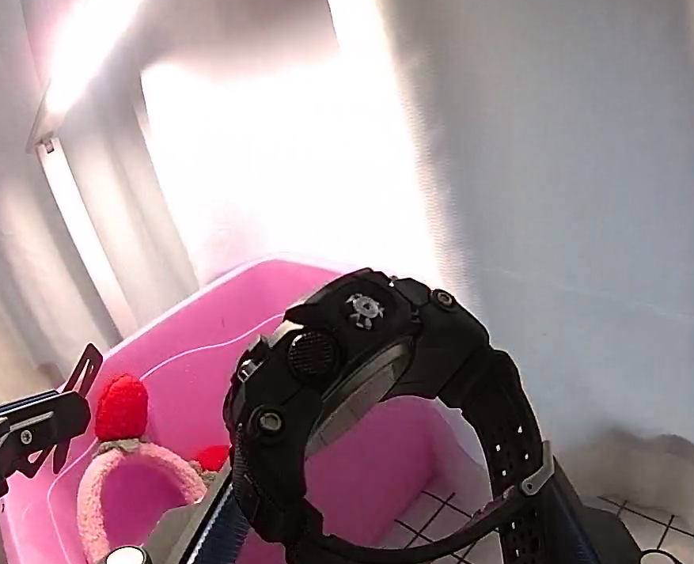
Let me know the depth of the black sport watch at (x=309, y=413). Answer: About 0.089 m
